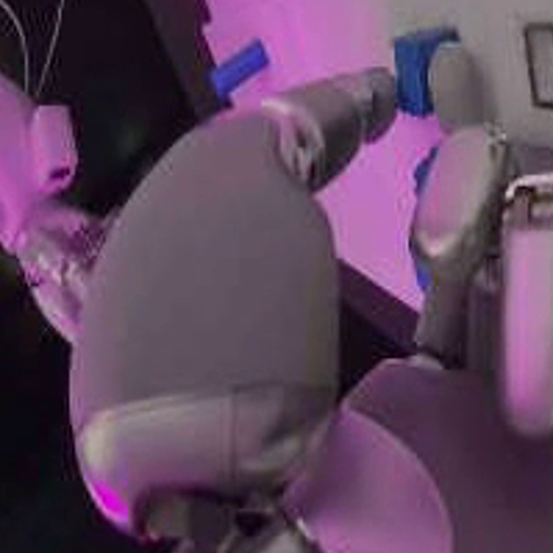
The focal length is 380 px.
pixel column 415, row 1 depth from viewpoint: 111 millimetres.
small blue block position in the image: column 423, row 70
